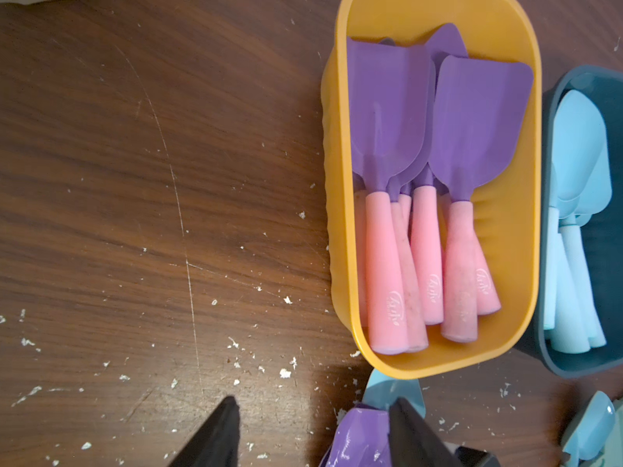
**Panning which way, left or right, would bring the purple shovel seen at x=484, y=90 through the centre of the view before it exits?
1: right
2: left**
1

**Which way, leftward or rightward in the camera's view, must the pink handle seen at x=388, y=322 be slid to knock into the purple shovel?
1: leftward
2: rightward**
2

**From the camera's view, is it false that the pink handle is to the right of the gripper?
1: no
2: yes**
1

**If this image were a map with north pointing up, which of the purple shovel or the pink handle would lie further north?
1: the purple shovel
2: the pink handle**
1

